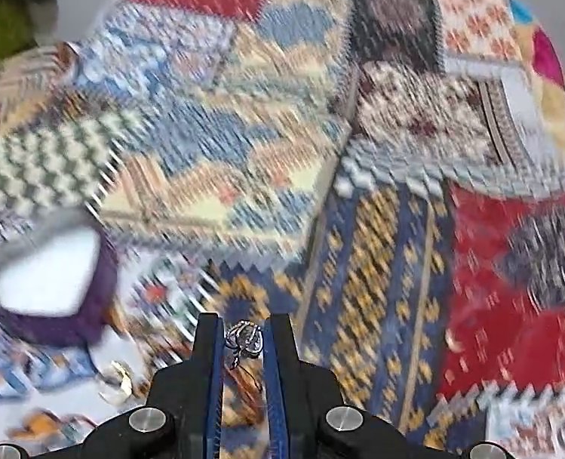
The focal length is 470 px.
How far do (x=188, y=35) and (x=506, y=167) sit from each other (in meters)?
0.499

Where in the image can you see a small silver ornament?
(244, 337)

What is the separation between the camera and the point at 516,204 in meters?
0.333

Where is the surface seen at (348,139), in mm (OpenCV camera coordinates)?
(66, -89, 454)

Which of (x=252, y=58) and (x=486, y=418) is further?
(x=252, y=58)

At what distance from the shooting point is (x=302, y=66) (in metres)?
0.624

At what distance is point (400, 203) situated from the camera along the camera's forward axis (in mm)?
310

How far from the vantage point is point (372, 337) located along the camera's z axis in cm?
27.2

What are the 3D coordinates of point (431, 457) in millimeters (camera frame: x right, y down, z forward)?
(26, 39, 71)

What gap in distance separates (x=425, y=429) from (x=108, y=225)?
0.865 ft

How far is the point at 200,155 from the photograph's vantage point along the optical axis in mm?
361

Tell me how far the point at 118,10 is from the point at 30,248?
52.7cm

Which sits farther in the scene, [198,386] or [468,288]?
[468,288]

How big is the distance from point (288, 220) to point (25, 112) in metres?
0.561

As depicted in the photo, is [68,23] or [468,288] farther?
[68,23]

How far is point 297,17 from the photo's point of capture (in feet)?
2.227

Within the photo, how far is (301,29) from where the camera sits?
66.4 centimetres

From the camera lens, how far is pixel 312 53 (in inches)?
25.04
